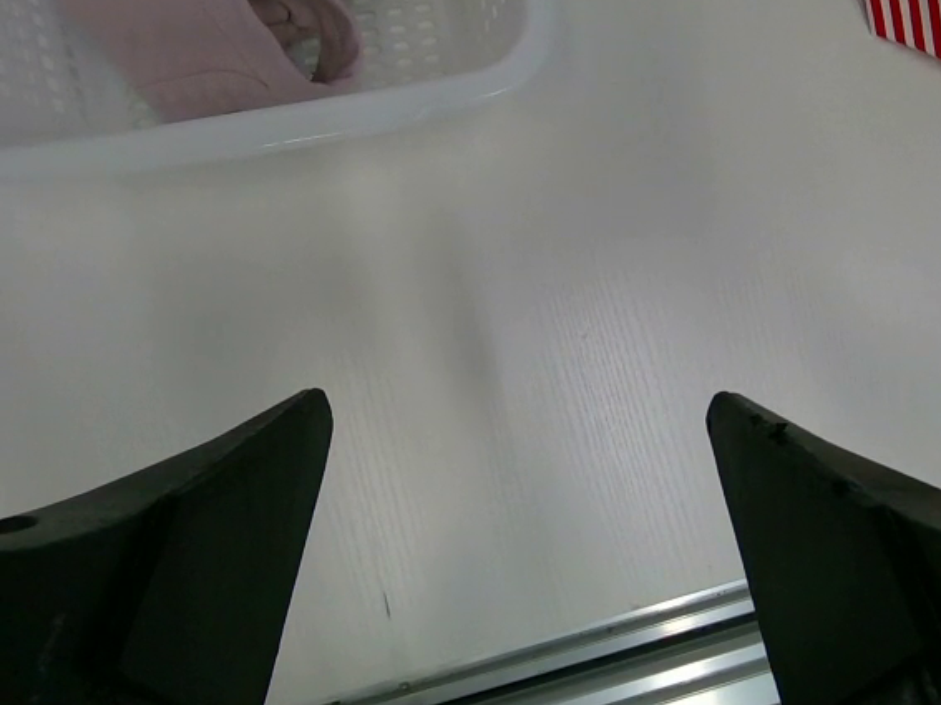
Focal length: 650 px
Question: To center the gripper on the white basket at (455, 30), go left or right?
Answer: Left for the white basket.

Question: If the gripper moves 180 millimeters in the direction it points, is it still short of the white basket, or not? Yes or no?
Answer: yes

